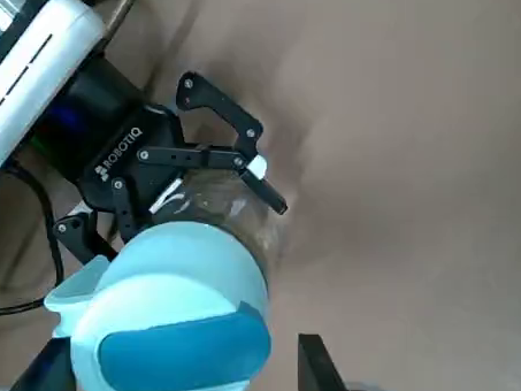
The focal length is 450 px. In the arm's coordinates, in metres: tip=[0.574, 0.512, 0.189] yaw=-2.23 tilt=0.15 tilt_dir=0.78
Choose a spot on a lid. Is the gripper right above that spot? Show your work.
Lid: pixel (166, 330)
Going straight down, the gripper lands at: (189, 345)
Error right in the image ≈ -0.002 m
Error up in the image ≈ 0.016 m
Image right, in the arm's axes = (cos(yaw), sin(yaw)) = (cos(-2.23), sin(-2.23)) = (-0.612, -0.790)
Image up, in the arm's axes = (-sin(yaw), cos(yaw)) = (0.790, -0.612)
Move = error right × image right + error up × image up = -0.002 × (-0.612, -0.790) + 0.016 × (0.790, -0.612) = (0.014, -0.008) m
Goal = tip + move = (0.574, 0.512) + (0.014, -0.008) = (0.588, 0.504) m
Distance to move = √(0.014² + (-0.008)²) = 0.016 m
Lined up (within 0.02 m)? 0.016 < 0.02, so yes
